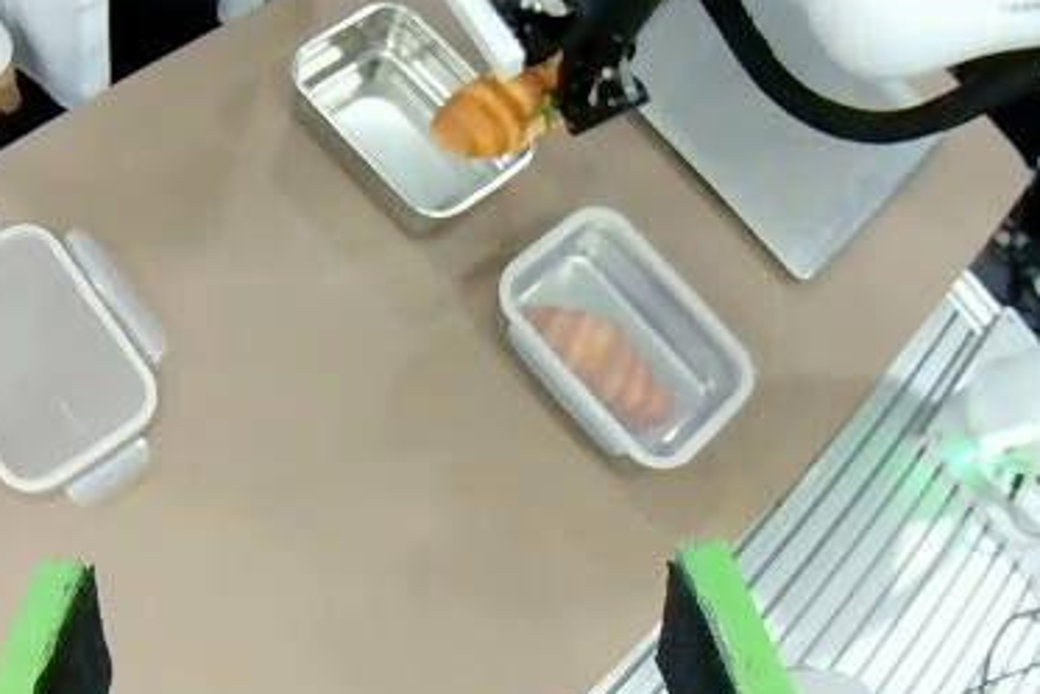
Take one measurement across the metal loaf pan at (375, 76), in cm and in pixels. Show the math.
Real size ≈ 18.4 cm
Edge pixels: (334, 27), (481, 199)
Apparent size = sqrt((481 - 334)^2 + (199 - 27)^2) = 226 px
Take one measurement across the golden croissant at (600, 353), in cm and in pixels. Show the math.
Real size ≈ 12.2 cm
Edge pixels: (557, 307), (665, 423)
Apparent size = sqrt((665 - 557)^2 + (423 - 307)^2) = 158 px
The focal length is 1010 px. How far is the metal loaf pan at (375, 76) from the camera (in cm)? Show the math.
Distance from the camera = focal length * real size / apparent size = 1010 * 18.4 / 226 = 82.2 cm
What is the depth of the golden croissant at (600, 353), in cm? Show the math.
Distance from the camera = focal length * real size / apparent size = 1010 * 12.2 / 158 = 78.0 cm
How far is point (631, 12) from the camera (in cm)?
56.1
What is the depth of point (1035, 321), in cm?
201.1
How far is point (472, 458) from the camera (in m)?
0.727
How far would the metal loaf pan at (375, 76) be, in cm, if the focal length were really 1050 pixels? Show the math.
Distance from the camera = focal length * real size / apparent size = 1050 * 18.4 / 226 = 85.5 cm
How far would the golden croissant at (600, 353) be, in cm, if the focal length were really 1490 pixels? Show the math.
Distance from the camera = focal length * real size / apparent size = 1490 * 12.2 / 158 = 115.1 cm
